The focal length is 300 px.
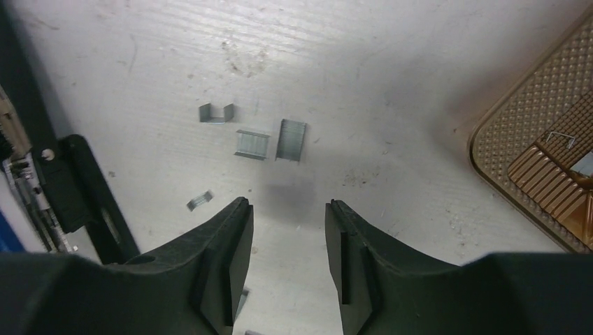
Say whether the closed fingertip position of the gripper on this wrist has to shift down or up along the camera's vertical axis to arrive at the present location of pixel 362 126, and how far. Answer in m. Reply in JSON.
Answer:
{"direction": "up", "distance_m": 0.039}

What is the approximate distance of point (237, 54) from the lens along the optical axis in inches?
5.95

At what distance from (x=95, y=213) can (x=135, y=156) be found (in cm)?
3.8

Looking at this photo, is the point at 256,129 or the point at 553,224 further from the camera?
the point at 256,129

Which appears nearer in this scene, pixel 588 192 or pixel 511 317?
pixel 511 317

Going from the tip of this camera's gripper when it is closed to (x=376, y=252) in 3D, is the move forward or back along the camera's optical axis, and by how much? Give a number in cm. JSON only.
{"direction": "back", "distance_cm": 6.9}

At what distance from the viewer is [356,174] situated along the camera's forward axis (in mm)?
166

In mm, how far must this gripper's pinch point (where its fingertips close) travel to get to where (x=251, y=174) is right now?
32

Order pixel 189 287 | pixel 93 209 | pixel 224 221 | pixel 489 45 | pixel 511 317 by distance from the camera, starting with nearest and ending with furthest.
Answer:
pixel 511 317, pixel 189 287, pixel 224 221, pixel 489 45, pixel 93 209

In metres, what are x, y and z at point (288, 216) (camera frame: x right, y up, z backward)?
(-0.003, -0.029, -0.176)

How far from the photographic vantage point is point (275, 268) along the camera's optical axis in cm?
18.8

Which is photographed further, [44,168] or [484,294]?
[44,168]

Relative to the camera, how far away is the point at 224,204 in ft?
0.58

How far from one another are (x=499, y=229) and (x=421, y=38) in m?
0.12

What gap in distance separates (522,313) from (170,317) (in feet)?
0.18

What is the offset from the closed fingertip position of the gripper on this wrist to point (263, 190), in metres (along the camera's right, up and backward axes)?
(-0.014, 0.005, -0.023)

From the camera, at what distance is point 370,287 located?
0.07 meters

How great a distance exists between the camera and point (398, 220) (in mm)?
172

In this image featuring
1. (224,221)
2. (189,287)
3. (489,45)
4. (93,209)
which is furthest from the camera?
(93,209)

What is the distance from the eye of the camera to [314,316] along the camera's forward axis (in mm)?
197

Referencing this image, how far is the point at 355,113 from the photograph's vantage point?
156 mm

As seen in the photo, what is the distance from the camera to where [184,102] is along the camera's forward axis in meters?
0.16

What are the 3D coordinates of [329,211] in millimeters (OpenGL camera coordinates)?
(17, -21, -142)

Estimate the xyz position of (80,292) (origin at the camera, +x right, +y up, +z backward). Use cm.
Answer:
(-2.5, -1.5, -3.5)

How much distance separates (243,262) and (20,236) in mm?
169

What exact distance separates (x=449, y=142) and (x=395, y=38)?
60 millimetres

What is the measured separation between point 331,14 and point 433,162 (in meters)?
0.09
